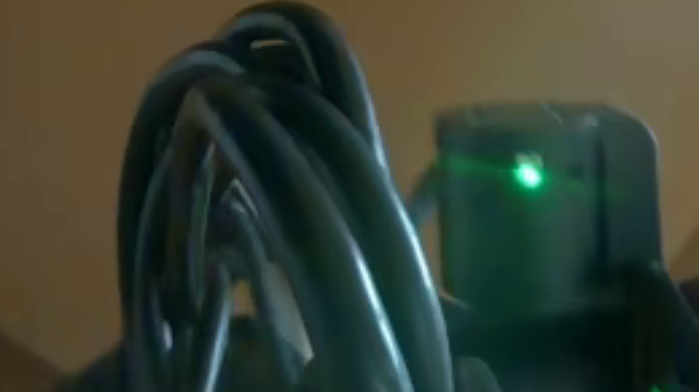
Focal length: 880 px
**Question:** Distance from the spot at 676,73 to the spot at 426,89? [inches] A rough figure will do.
**Answer:** 9 inches

**Question:** From where this photo was taken, how far away is the spot at 498,275? [inches] A rough figure will do.
**Answer:** 11 inches

**Question:** How far back from the lens is the spot at 614,379? [inches] A rough figure will do.
**Answer:** 11 inches

**Question:** What depth does the camera see the spot at 434,68 at? [inches] A rough figure will do.
**Answer:** 32 inches

**Question:** Estimate how far from the lens the spot at 498,173 is. [inches] A rough figure will do.
**Answer:** 11 inches

**Question:** What distance separates the spot at 426,89 from the camera? [inches] A rough figure will do.
**Answer:** 32 inches

